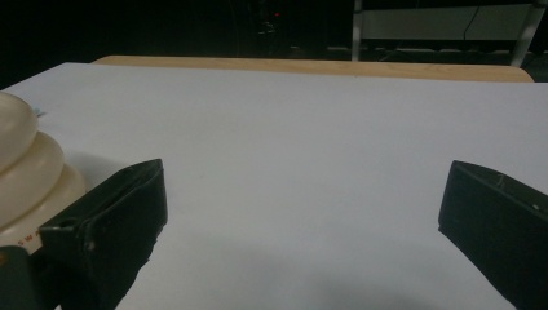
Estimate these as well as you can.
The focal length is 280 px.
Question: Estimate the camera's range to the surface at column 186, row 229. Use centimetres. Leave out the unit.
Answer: 20.2

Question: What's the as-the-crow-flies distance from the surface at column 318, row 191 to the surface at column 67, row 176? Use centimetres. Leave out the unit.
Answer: 19.3

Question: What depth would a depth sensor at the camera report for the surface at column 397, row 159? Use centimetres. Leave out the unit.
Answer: 23.2

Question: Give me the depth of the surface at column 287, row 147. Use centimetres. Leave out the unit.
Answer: 26.1

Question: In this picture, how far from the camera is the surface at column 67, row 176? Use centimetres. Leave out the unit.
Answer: 21.4

